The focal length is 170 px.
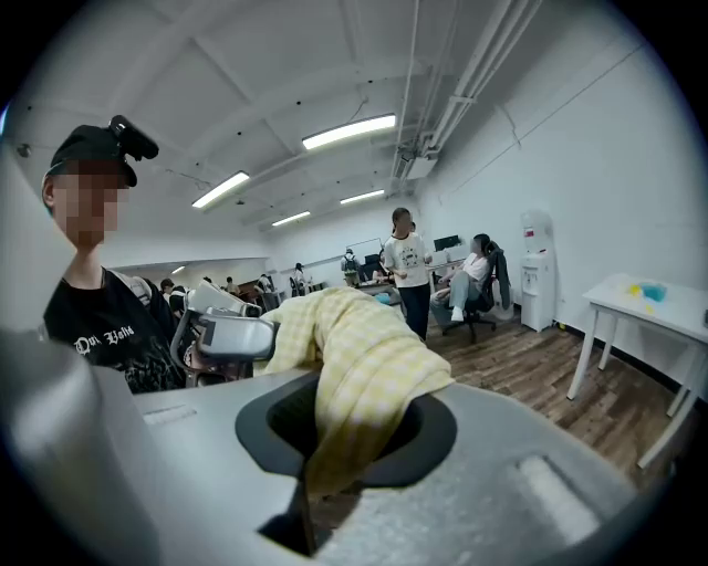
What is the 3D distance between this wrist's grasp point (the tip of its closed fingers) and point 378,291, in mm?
1655

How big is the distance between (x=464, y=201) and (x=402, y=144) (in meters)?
1.56

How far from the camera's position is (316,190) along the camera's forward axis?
13.916 ft

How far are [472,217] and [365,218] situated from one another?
11.118 feet

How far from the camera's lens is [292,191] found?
4.00 m

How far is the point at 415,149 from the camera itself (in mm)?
2640

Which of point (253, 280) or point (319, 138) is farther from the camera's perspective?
point (253, 280)

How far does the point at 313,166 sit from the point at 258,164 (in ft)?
3.73

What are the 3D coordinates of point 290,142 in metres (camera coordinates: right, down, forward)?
(-1.045, -2.405, 2.340)

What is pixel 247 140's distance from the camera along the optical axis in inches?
78.80

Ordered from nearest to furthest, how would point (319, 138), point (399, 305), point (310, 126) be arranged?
point (399, 305)
point (319, 138)
point (310, 126)

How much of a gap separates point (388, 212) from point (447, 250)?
293.0 cm

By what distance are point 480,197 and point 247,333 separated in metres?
3.16

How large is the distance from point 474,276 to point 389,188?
13.188 ft

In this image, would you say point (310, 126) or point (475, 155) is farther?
point (310, 126)

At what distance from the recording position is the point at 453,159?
2.41 meters

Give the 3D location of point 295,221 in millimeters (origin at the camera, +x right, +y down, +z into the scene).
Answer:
(-1898, -2033, 5516)

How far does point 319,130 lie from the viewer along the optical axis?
2.25 m

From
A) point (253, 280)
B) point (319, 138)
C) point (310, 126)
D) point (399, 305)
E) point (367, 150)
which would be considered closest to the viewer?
point (399, 305)

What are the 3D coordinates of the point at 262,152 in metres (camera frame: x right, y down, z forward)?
(-1.586, -2.320, 2.392)

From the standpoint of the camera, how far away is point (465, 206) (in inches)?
100.54

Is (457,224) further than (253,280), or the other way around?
(253,280)

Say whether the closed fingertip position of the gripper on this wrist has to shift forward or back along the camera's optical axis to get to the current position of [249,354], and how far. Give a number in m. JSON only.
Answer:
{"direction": "back", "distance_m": 0.020}

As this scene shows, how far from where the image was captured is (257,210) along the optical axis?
438.7 cm

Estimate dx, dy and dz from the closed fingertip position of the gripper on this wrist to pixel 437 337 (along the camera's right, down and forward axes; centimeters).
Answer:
(109.7, 67.3, 179.3)

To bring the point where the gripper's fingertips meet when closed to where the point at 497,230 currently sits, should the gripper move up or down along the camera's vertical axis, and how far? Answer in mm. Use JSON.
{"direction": "up", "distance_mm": 767}

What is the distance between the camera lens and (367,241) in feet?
17.51
